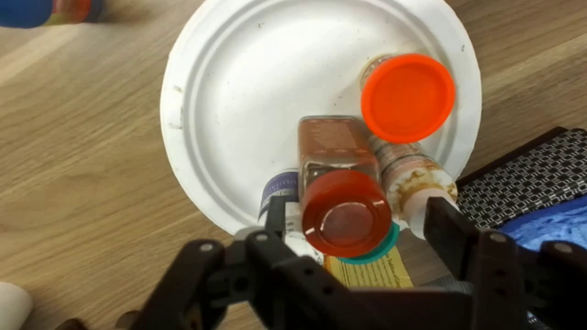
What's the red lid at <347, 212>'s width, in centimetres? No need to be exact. Around 4 centimetres.
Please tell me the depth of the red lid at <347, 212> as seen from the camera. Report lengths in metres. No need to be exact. Around 0.15 metres.
